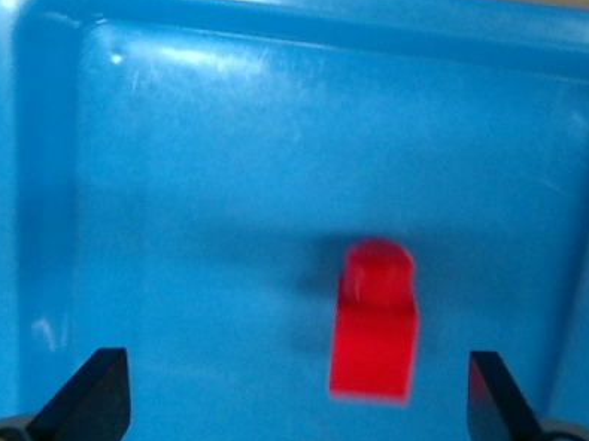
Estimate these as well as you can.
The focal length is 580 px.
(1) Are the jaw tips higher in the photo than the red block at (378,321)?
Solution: no
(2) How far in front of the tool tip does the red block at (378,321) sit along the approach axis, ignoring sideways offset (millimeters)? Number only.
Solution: 44
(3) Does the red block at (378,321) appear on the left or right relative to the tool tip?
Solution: right
